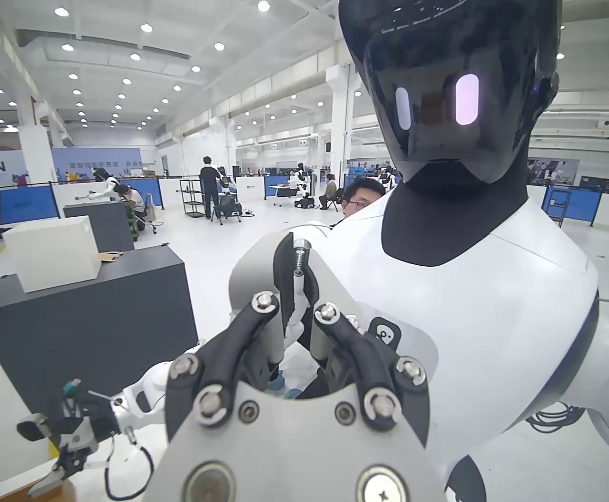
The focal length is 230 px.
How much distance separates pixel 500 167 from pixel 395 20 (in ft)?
0.511

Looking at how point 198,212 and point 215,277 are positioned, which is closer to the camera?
point 215,277

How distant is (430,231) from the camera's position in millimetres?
234

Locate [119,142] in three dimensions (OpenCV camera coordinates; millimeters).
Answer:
(-5553, -3502, 6799)

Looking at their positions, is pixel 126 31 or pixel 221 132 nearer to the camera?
pixel 126 31

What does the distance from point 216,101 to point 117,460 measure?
336.10 inches

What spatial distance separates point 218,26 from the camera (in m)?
4.278

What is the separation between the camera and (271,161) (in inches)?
295.60

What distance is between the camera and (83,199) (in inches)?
165.27

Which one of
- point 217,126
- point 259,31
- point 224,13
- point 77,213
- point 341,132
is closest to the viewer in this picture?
point 77,213

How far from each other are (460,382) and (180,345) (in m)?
1.312

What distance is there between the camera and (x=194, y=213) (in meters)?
6.040

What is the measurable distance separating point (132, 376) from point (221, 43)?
6.549 m

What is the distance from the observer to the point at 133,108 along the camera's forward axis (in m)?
6.535

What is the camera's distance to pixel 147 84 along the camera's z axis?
621.1cm

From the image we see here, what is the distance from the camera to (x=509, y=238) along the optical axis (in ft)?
0.662

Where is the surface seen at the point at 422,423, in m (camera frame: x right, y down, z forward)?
(0.035, 0.048, 0.061)

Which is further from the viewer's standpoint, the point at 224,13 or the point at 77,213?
the point at 224,13

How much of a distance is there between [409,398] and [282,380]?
1587 millimetres

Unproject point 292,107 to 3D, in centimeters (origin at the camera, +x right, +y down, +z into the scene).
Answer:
(-12.7, -455.4, 694.8)

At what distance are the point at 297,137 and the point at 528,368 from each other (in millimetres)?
7829

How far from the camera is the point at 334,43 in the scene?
4912 mm

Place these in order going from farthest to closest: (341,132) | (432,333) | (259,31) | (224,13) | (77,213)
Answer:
1. (341,132)
2. (259,31)
3. (224,13)
4. (77,213)
5. (432,333)
